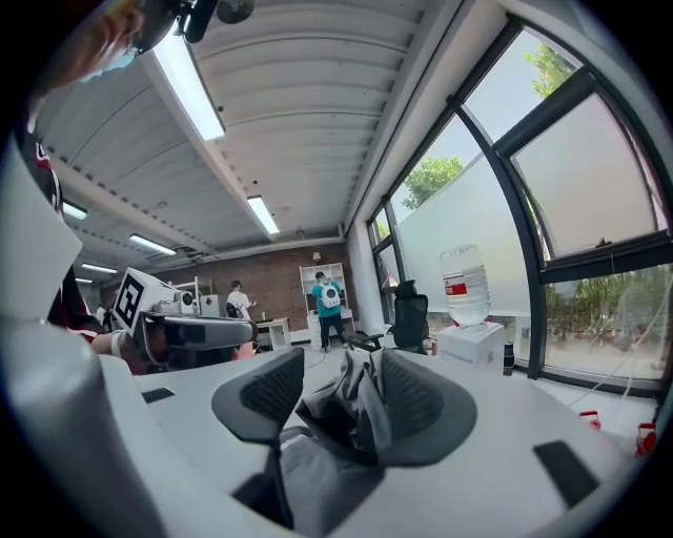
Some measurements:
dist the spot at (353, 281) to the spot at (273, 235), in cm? 252.8 cm
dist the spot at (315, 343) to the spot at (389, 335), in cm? 170.6 cm
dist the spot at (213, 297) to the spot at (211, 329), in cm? 451.7 cm
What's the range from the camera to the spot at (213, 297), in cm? 340.6 cm
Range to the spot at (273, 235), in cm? 404.5 cm
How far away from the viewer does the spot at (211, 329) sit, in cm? 13.3 cm
